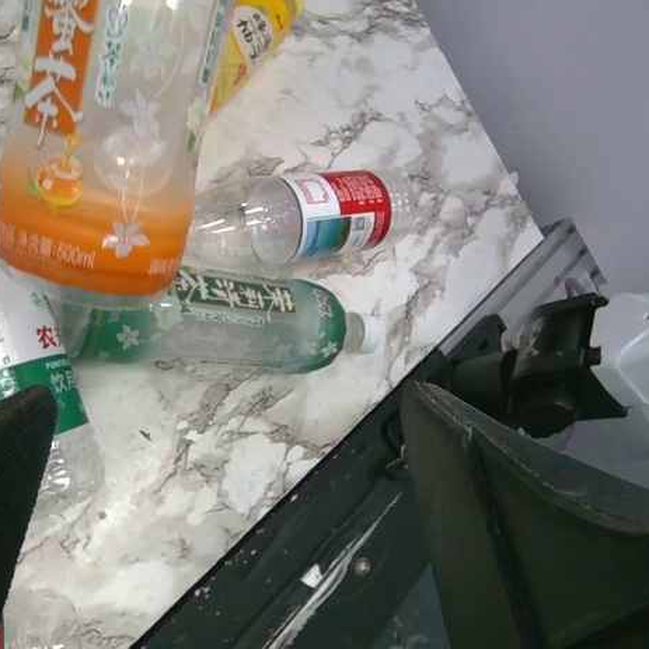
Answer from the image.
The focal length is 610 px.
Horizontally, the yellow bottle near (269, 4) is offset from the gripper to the right.
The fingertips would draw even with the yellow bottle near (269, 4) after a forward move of 15.4 inches.
